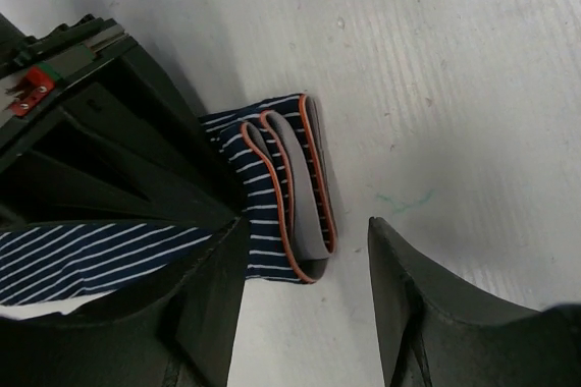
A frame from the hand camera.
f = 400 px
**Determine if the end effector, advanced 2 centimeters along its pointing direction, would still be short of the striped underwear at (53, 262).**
Yes.

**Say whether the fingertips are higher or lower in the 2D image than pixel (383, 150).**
Lower.

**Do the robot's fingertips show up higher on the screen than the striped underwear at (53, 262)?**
Yes.

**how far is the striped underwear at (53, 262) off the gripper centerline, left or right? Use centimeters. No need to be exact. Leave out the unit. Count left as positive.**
+18

